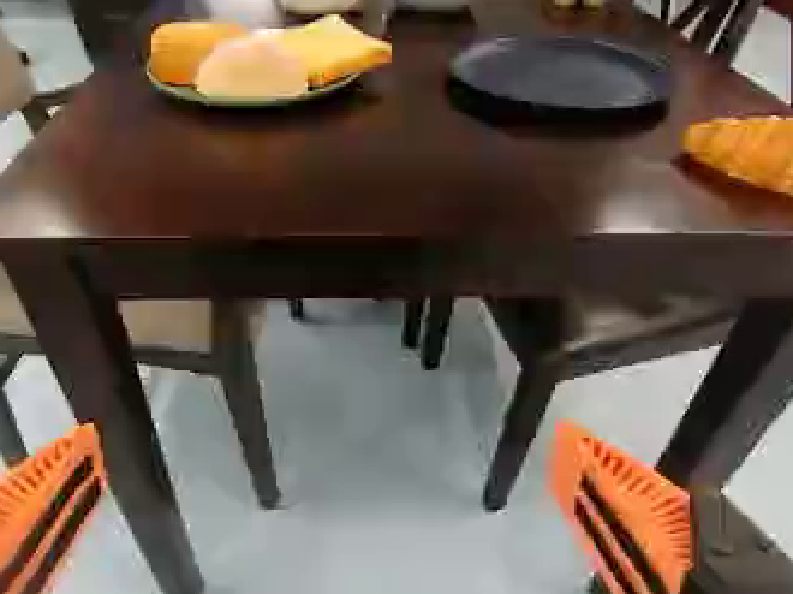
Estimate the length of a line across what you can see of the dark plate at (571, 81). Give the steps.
Actual size ≈ 24.1 cm
Endpoints: (449, 74), (670, 87)
Size in pixels = √((670 - 449)² + (87 - 74)²) = 221 px
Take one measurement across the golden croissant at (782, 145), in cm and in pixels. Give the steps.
Actual size ≈ 6.1 cm
Endpoints: (773, 189), (789, 118)
Size in pixels = √((789 - 773)² + (189 - 118)²) = 73 px
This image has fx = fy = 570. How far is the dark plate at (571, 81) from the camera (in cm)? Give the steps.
Distance from the camera = focal length × actual size / size in pixels = 570 × 24.1 / 221 = 62.2 cm
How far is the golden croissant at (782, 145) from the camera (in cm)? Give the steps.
Distance from the camera = focal length × actual size / size in pixels = 570 × 6.1 / 73 = 47.6 cm
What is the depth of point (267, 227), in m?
0.43
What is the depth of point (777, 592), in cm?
10.8
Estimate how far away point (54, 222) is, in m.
0.43
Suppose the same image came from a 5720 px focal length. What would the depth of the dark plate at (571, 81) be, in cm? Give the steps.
Distance from the camera = focal length × actual size / size in pixels = 5720 × 24.1 / 221 = 623.8 cm
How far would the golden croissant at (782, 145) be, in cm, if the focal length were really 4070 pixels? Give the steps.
Distance from the camera = focal length × actual size / size in pixels = 4070 × 6.1 / 73 = 340.1 cm
